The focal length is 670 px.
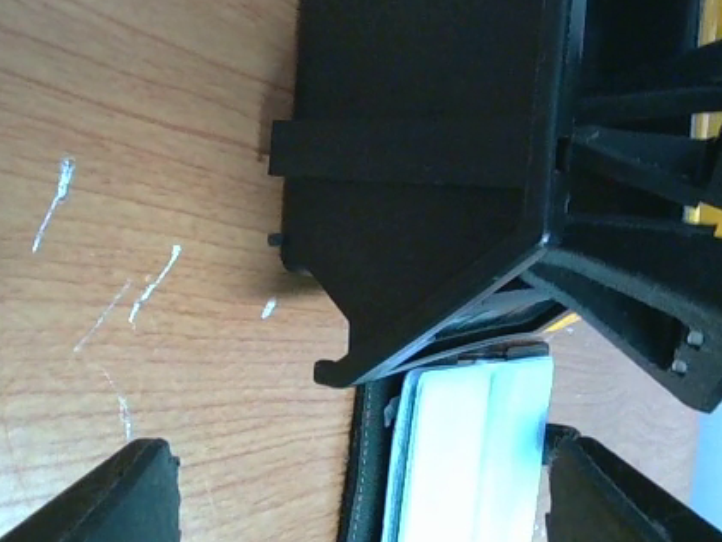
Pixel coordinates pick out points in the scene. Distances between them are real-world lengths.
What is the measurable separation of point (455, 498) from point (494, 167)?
159mm

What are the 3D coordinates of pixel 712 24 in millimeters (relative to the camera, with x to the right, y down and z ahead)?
(118, -83, 222)

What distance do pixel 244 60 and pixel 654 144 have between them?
11.8cm

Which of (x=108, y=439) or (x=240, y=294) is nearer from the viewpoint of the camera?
(x=108, y=439)

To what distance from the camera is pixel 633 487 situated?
3.02 inches

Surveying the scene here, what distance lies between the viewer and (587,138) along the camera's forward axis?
0.196m

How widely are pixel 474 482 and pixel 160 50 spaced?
0.661 feet

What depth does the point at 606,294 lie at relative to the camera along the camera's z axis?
18.1 centimetres

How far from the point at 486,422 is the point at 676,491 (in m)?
0.512

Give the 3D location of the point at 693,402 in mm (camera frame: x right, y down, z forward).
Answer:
(88, 34, 179)

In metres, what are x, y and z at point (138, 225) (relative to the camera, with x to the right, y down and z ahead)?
(-0.049, -0.010, 0.146)

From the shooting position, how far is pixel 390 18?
0.156 m

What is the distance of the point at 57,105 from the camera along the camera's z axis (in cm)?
12.8

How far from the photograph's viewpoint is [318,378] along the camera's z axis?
0.555 feet

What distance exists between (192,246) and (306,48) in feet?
0.201

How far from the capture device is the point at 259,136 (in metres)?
0.172

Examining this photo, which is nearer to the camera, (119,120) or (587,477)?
(587,477)

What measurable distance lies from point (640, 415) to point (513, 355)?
28.2 cm

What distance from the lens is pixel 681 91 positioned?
16.5 centimetres

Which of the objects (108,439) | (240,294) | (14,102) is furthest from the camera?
(240,294)

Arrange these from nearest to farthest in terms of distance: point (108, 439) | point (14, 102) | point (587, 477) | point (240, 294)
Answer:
point (587, 477) < point (14, 102) < point (108, 439) < point (240, 294)

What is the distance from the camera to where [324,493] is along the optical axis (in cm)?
21.2

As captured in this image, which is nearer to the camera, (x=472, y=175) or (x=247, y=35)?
(x=472, y=175)
